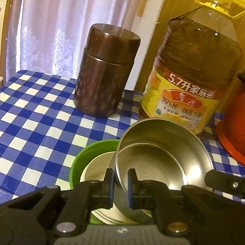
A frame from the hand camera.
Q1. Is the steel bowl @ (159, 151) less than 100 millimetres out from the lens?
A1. No

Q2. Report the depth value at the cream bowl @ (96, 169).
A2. That's 247 millimetres.

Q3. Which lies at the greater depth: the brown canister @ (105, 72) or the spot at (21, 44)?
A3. The spot at (21, 44) is farther.

